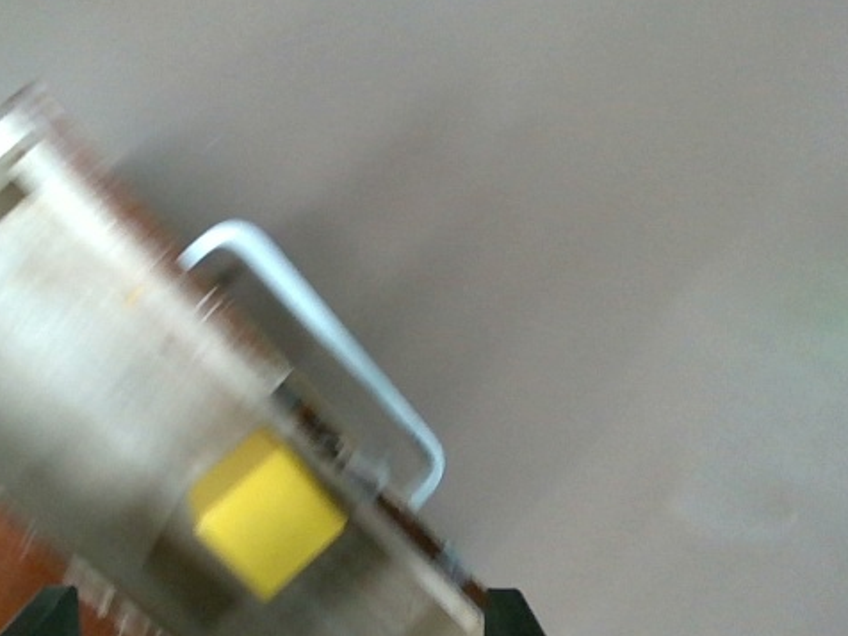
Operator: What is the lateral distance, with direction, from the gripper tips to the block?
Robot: 0.6 inches to the left.
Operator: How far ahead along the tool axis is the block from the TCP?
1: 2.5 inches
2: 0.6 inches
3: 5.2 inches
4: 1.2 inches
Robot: 3
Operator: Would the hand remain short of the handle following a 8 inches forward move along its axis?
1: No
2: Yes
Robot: 2
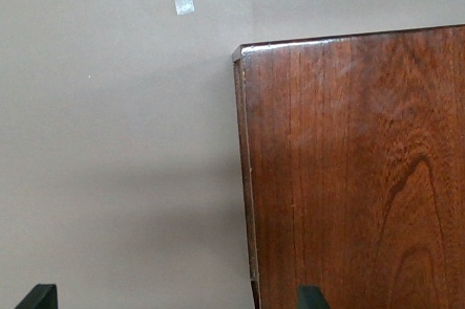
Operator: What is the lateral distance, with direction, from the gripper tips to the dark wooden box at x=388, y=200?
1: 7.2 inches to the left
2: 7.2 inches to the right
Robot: 2
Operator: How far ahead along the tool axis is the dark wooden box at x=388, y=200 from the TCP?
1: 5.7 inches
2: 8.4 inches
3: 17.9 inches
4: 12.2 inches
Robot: 2
